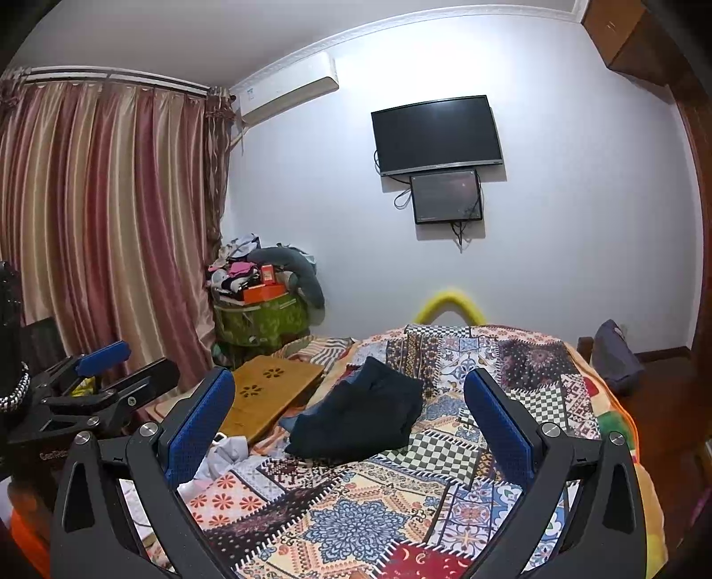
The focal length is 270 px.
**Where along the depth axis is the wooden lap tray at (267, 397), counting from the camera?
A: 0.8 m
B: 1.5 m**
A: 0.8 m

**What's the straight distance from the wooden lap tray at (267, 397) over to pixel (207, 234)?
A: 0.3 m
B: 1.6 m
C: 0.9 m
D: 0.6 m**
B: 1.6 m

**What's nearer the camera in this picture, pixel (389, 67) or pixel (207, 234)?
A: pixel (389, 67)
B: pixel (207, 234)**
A: pixel (389, 67)

